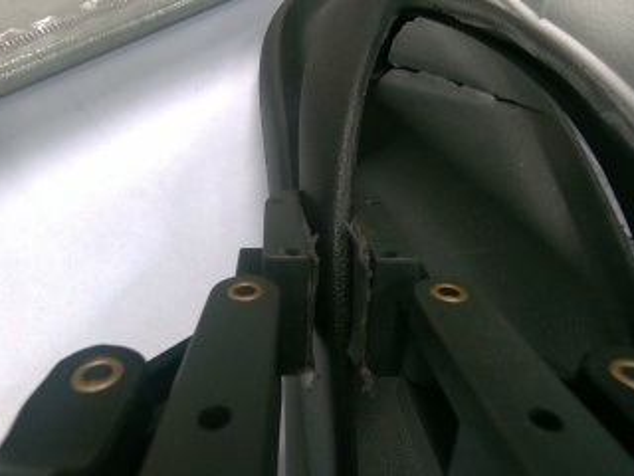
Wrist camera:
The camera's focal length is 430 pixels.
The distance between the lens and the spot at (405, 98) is 18.2 centimetres.
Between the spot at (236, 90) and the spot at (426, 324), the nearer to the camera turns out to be the spot at (426, 324).
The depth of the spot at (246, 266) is 9.0 centimetres.
